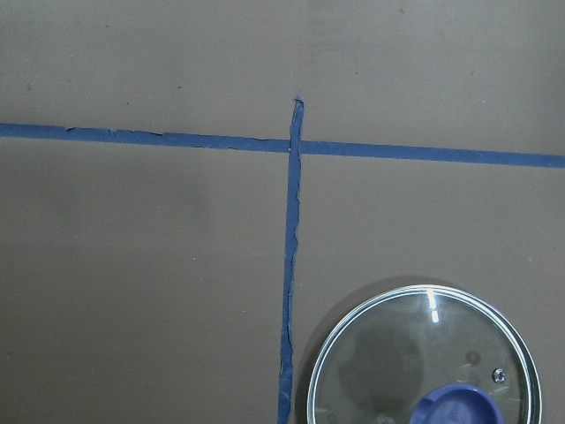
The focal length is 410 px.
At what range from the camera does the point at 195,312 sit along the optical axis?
0.299m

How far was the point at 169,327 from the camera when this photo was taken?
0.976 feet

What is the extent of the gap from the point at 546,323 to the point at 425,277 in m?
0.102

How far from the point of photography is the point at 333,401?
301 millimetres

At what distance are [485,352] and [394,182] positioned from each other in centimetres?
14.6

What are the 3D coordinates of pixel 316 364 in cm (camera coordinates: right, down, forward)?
(2.4, 10.8, 29.5)

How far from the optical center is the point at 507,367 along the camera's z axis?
311mm

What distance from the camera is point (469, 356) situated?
310 mm

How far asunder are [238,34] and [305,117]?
3.19 inches

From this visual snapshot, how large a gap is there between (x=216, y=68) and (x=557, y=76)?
270 millimetres

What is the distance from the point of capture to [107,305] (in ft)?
0.969

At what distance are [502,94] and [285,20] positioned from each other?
179 mm

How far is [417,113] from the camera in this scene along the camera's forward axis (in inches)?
12.48

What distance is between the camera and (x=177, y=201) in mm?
302

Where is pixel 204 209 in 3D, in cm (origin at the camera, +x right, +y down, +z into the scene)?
(-5.8, -0.3, 30.3)

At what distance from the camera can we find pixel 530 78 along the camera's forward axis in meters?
0.325

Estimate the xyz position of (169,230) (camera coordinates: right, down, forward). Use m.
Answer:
(-0.083, 0.011, 0.301)

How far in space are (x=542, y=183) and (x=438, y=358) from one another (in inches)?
6.26
